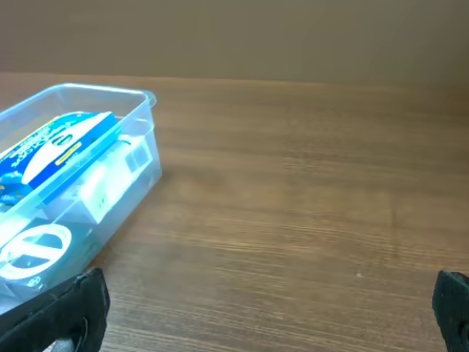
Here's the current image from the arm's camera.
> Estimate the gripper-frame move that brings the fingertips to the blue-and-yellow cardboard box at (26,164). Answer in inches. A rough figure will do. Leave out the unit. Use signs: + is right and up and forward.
[-9, -2, 8]
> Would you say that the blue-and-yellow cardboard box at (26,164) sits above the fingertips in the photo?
yes
